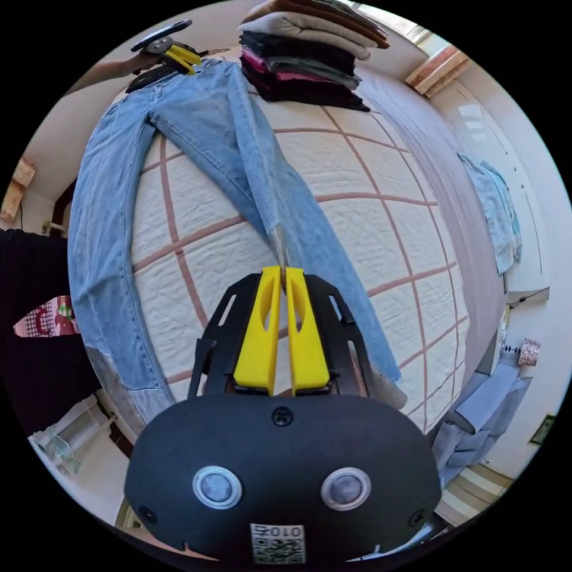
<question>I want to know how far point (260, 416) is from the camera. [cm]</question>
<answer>Approx. 4.6cm</answer>
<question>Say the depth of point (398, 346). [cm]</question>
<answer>Approx. 34.1cm</answer>
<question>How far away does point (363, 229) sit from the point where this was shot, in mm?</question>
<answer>Approx. 322mm</answer>
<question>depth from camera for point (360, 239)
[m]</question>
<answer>Approx. 0.321m</answer>
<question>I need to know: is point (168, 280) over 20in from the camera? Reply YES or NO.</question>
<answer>NO</answer>
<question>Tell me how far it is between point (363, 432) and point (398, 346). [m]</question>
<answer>Approx. 0.396m</answer>
